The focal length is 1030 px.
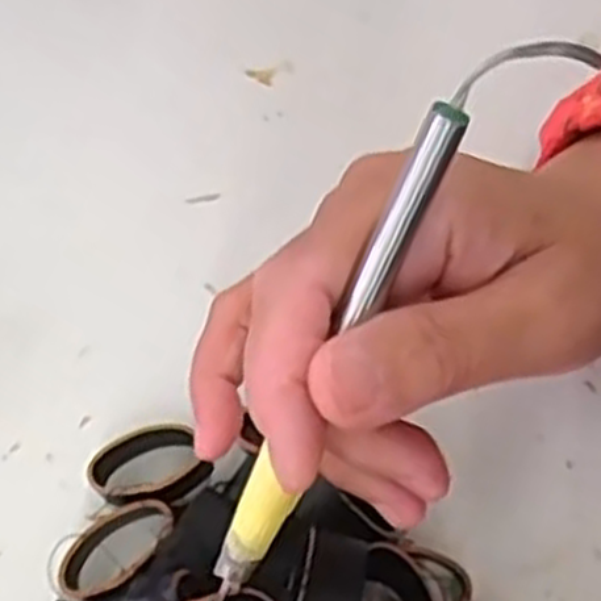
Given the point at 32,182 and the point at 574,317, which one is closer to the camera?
the point at 574,317

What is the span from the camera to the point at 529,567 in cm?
33.9

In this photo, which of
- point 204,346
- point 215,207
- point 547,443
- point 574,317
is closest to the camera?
point 574,317

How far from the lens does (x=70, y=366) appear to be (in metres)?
0.37

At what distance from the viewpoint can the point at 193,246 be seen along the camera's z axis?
379 millimetres

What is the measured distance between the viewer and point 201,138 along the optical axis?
0.39 metres

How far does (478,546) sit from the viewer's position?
1.117 ft

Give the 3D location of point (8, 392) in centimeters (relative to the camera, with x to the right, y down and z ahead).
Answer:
(-10.4, 3.3, 36.8)

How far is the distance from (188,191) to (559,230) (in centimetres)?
17.9

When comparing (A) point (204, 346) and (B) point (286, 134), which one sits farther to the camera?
(B) point (286, 134)

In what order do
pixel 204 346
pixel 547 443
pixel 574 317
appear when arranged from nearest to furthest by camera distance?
pixel 574 317 → pixel 204 346 → pixel 547 443

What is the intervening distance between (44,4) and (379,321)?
0.25m

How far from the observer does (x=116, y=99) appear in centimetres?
39.6

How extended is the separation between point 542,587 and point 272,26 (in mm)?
230

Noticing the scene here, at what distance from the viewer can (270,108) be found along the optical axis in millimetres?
396

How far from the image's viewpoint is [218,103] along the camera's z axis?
0.40m

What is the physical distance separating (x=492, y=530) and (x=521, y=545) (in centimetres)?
1.0

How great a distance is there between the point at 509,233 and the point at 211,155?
0.590ft

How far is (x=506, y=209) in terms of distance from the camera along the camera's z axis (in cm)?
23.7

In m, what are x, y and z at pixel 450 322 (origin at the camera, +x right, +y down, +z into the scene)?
(0.033, 0.005, 0.224)

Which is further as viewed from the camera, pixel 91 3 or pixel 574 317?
pixel 91 3

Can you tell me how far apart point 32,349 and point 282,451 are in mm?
178

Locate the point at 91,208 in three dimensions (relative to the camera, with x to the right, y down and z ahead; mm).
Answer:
(-78, -35, 383)
